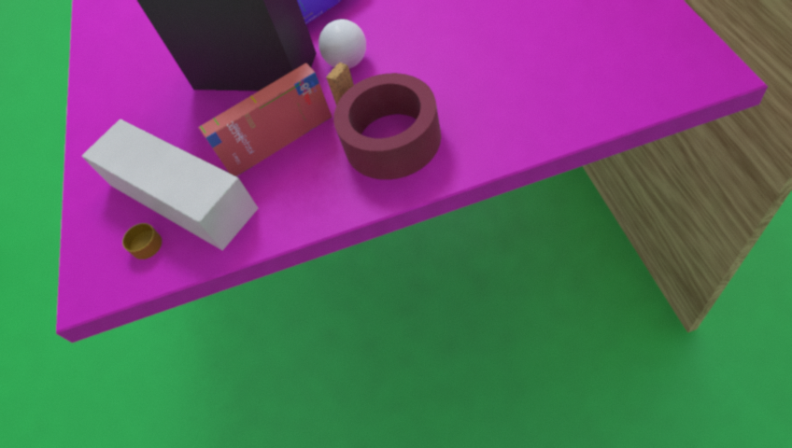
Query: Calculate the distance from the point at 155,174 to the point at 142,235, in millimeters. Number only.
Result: 73
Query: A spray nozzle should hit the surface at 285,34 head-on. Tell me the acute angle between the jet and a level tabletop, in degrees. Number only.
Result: 0
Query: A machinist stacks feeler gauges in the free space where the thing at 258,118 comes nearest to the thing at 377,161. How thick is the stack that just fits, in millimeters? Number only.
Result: 30
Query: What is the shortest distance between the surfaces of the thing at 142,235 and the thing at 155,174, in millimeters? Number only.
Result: 19
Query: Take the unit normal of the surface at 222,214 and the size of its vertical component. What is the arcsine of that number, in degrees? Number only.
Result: 0
